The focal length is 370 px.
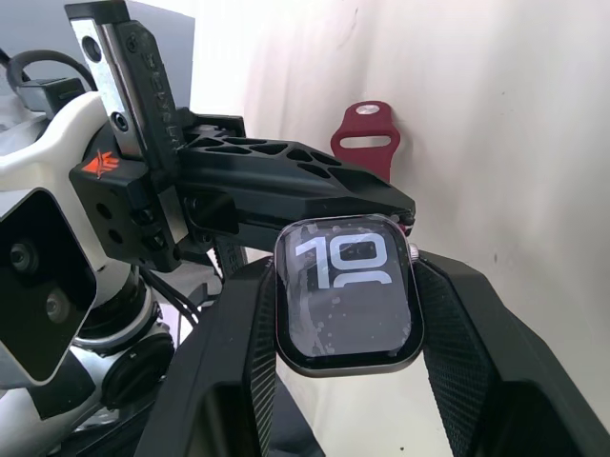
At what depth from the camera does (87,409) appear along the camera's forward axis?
0.26 metres

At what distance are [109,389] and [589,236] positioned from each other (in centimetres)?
29.7

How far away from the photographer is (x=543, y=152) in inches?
4.46

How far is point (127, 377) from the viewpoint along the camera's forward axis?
0.27 metres

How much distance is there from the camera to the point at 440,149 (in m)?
0.15

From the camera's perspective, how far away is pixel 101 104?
12.8cm

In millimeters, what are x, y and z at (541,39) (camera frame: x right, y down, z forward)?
(74, -59, 114)

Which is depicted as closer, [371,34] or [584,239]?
[584,239]

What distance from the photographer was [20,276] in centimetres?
9.4

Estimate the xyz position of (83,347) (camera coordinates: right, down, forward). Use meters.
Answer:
(-0.156, 0.085, 0.262)

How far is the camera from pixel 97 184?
0.360ft

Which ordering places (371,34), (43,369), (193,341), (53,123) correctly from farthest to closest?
1. (371,34)
2. (53,123)
3. (43,369)
4. (193,341)

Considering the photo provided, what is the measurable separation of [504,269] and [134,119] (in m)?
0.12

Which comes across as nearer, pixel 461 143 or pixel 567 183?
pixel 567 183

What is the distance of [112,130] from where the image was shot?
123 millimetres

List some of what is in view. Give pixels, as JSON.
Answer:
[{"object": "maroon strap", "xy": [365, 143]}]

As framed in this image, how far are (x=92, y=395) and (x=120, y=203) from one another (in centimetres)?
22.2

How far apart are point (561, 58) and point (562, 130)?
22 millimetres
